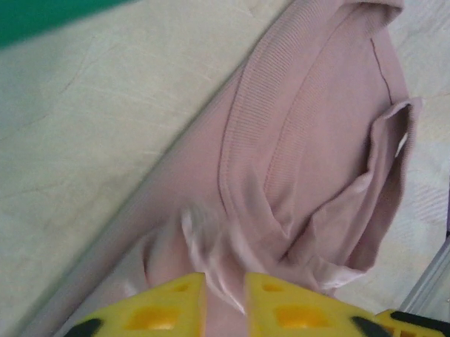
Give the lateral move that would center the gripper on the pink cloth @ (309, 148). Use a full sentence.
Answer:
The lateral shift required before the jaws line up with the pink cloth @ (309, 148) is 0.063 metres to the right.
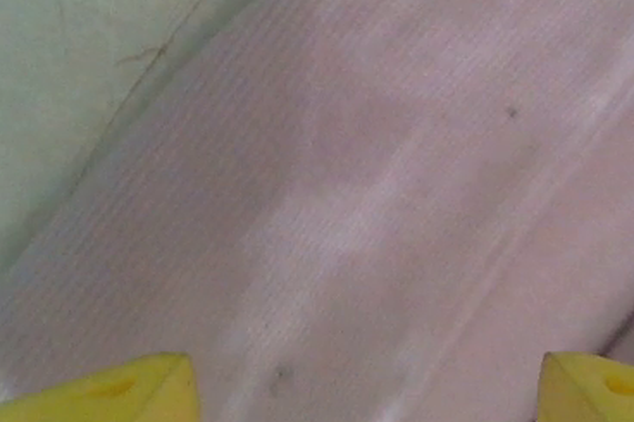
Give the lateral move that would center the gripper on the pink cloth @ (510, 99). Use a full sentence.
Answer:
The lateral shift required before the jaws line up with the pink cloth @ (510, 99) is 0.031 metres to the right.
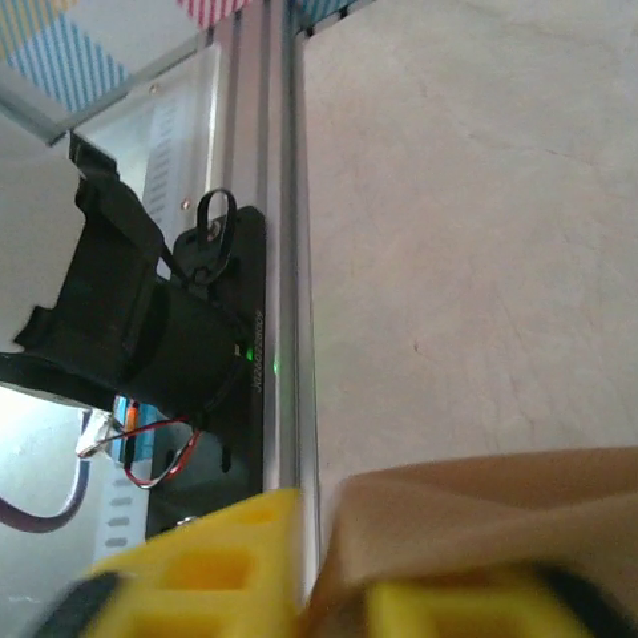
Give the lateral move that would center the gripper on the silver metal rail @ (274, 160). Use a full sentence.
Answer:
The lateral shift required before the jaws line up with the silver metal rail @ (274, 160) is 0.033 metres to the left.
